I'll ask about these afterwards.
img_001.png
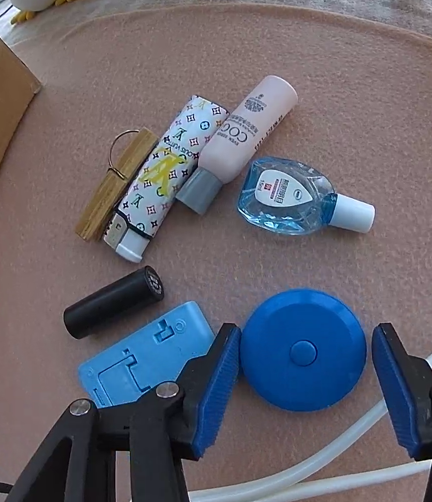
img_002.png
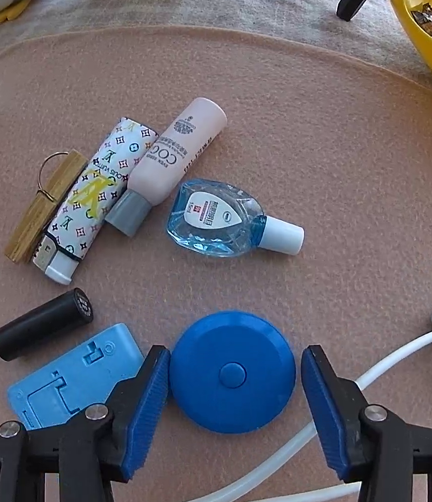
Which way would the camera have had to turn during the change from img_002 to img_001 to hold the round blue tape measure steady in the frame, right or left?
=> Right.
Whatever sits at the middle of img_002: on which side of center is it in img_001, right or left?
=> Right.
